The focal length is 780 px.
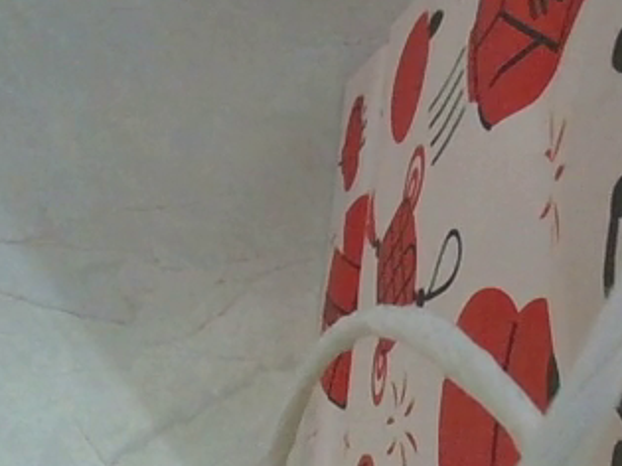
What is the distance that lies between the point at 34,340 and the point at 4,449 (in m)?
0.039

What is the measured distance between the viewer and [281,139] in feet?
1.022

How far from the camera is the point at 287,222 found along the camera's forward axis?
30.9 centimetres

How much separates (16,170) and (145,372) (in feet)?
0.281

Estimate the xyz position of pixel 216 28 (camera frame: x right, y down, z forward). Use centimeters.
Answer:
(-3.6, -7.9, 31.0)

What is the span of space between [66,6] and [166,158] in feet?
0.217

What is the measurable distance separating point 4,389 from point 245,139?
0.413ft

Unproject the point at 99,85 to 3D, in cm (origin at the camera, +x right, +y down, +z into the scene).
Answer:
(-7.7, -5.4, 30.0)

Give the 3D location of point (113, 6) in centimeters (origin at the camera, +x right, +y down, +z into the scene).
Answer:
(-7.3, -8.5, 30.3)

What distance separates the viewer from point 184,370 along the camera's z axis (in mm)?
296

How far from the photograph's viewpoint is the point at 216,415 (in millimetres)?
297

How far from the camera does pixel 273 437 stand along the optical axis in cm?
28.6

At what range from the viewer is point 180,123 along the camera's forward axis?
11.98 inches

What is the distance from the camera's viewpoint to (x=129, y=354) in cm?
29.3

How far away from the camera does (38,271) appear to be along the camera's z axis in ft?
0.948

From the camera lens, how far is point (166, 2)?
1.009 ft
